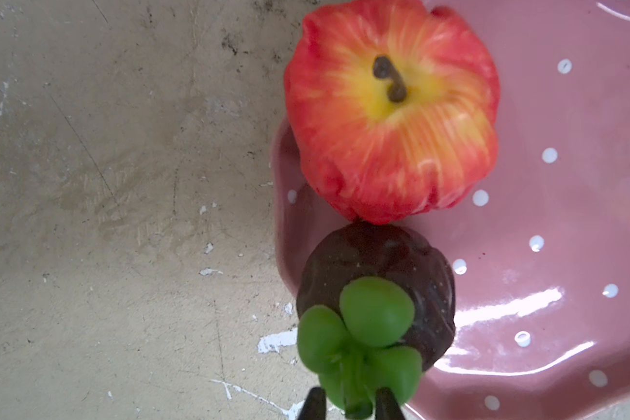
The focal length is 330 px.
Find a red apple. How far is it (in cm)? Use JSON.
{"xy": [391, 83], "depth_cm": 8.4}
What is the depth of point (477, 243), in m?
0.15
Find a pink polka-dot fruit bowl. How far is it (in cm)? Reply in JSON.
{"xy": [605, 244], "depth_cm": 14.4}
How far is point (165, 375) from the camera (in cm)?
19.6
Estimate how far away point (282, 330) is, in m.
0.18
